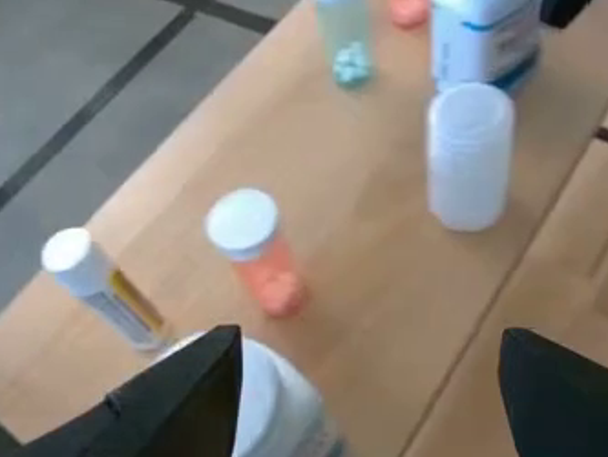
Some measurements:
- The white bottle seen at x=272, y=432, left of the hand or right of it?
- Left
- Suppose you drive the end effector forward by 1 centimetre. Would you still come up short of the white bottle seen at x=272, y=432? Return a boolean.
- True
